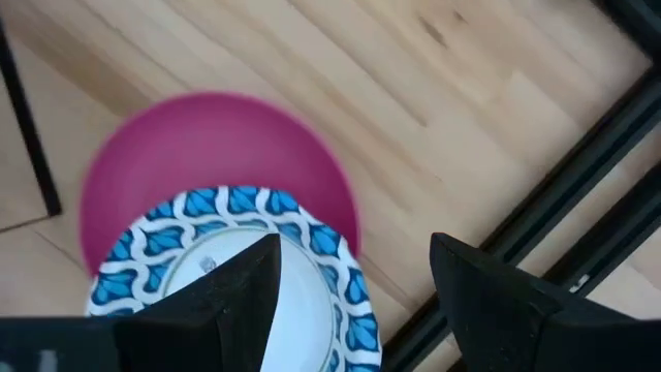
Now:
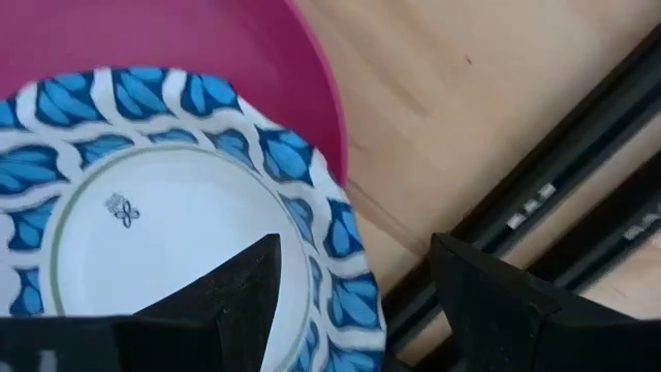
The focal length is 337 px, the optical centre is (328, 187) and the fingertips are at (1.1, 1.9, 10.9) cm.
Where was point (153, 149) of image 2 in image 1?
[236, 229]
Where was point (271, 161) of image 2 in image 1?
[314, 243]
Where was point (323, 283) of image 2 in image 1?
[343, 322]
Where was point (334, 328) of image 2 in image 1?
[349, 350]
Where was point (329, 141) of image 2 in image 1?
[350, 230]
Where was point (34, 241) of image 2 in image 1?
[156, 285]
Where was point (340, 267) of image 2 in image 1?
[354, 309]
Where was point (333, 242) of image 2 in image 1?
[350, 294]
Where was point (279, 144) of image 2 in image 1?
[320, 233]
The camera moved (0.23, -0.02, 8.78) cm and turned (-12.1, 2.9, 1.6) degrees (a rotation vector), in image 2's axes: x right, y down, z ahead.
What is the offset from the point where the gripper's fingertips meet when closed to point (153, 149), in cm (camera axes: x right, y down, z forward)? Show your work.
Match in image 1: (236, 229)
Lens distortion: small
With the camera's turn undone = (236, 229) rotated by (12.1, -2.9, -1.6) degrees = (218, 160)
Parallax in x = 218 - 153 = 65 px
Pixels from centre = 218 - 328 = -110 px
Depth = (focal length * move right - pixels from centre * move ahead) / parallax = (337 * 0.23 - (-110) * 8.78) / 65 = (77.51 - (-965.8)) / 65 = 1043.31 / 65 = 16.1 cm
Right of the camera = (x - centre x) * depth / focal length = (153 - 328) * 16.1 / 337 = -8.4 cm
Down from the camera = (y - centre y) * depth / focal length = (149 - 187) * 16.1 / 337 = -1.8 cm
Offset = (right, down, depth) - fingertips = (-8.4, -1.8, 16.1) - (1.1, 1.9, 10.9) = (-9.5, -3.7, 5.2) cm
Between the fingers? no
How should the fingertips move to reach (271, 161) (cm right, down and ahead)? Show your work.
Match in image 1: (314, 243)
Lens distortion: small
With the camera's turn undone = (314, 243) rotated by (12.1, -2.9, -1.6) degrees = (298, 172)
Parallax in x = 298 - 271 = 27 px
Pixels from centre = 298 - 328 = -30 px
Depth = (focal length * move right - pixels from centre * move ahead) / parallax = (337 * 0.23 - (-30) * 8.78) / 27 = (77.51 - (-263.4)) / 27 = 340.91 / 27 = 12.6 cm
Right of the camera = (x - centre x) * depth / focal length = (271 - 328) * 12.6 / 337 = -2.1 cm
Down from the camera = (y - centre y) * depth / focal length = (161 - 187) * 12.6 / 337 = -1.0 cm
Offset = (right, down, depth) - fingertips = (-2.1, -1.0, 12.6) - (1.1, 1.9, 10.9) = (-3.2, -2.9, 1.7) cm
Between the fingers? no
